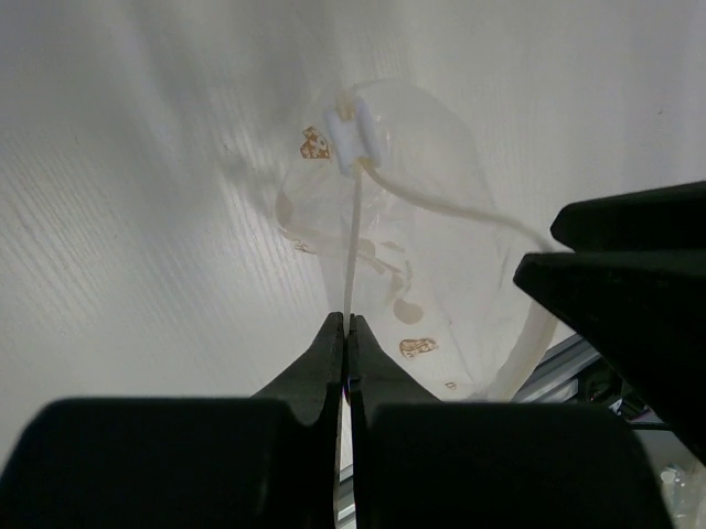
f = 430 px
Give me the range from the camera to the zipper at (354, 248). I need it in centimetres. It's 27.1cm away.
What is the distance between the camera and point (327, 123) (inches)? Approximately 9.4in.
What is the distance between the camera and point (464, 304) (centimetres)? Close to 35.0cm.
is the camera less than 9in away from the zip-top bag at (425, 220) no
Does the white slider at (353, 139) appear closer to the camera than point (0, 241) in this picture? no
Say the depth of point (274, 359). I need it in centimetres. The depth is 28.0cm.
